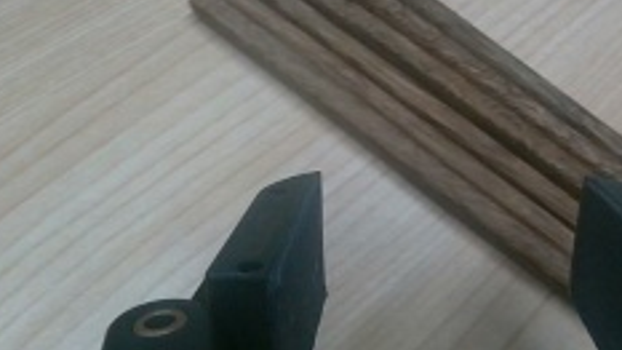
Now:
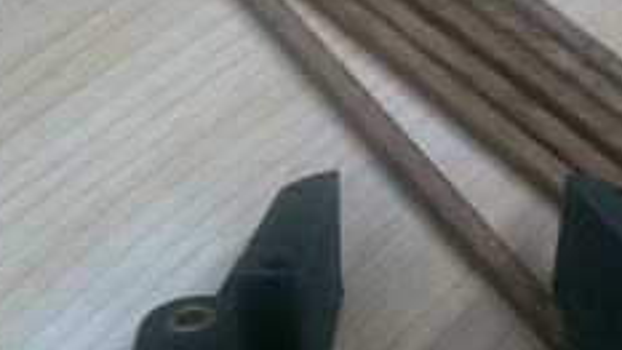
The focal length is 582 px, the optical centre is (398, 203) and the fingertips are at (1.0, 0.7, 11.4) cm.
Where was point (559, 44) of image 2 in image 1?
[536, 101]
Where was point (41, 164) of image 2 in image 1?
[69, 213]
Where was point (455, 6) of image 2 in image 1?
[443, 69]
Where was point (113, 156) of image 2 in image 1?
[135, 205]
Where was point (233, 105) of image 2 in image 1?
[244, 158]
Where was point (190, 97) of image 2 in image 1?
[205, 151]
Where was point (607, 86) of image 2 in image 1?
[580, 139]
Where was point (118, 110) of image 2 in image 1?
[139, 164]
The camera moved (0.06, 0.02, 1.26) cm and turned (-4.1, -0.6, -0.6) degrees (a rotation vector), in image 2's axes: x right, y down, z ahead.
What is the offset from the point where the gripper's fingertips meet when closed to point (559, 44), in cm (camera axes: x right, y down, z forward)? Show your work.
Same point in image 1: (536, 101)
Lens distortion: small
Without the rotation = (536, 101) rotated by (4.1, 0.6, 0.6) degrees = (546, 59)
Shift in y = 59 - 44 = 15 px
Pixels from centre = 59 - 203 = -144 px
Depth = (focal length * move down - pixels from centre * move ahead) / shift = (582 * 0.02 - (-144) * 1.26) / 15 = (11.64 - (-181.44)) / 15 = 193.08 / 15 = 12.9 cm
Right of the camera = (x - centre x) * depth / focal length = (559 - 398) * 12.9 / 582 = 3.6 cm
Down from the camera = (y - centre y) * depth / focal length = (44 - 203) * 12.9 / 582 = -3.5 cm
From the fingertips = (right, down, depth) - fingertips = (3.6, -3.5, 12.9) - (1.0, 0.7, 11.4) = (2.6, -4.2, 1.5) cm
Would the fingertips close on that exact spot? no
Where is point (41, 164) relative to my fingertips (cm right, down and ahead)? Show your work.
Same point in image 1: (69, 213)
Lens distortion: small
Without the rotation = (69, 213) rotated by (4.1, 0.6, 0.6) degrees = (77, 168)
Shift in x = 77 - 41 = 36 px
Pixels from centre = 77 - 398 = -321 px
Depth = (focal length * move right - pixels from centre * move ahead) / shift = (582 * 0.06 - (-321) * 1.26) / 36 = (34.92 - (-404.46)) / 36 = 439.38 / 36 = 12.2 cm
Right of the camera = (x - centre x) * depth / focal length = (41 - 398) * 12.2 / 582 = -7.5 cm
Down from the camera = (y - centre y) * depth / focal length = (164 - 203) * 12.2 / 582 = -0.8 cm
From the fingertips = (right, down, depth) - fingertips = (-7.5, -0.8, 12.2) - (1.0, 0.7, 11.4) = (-8.5, -1.5, 0.8) cm
Would the fingertips close on that exact spot? no
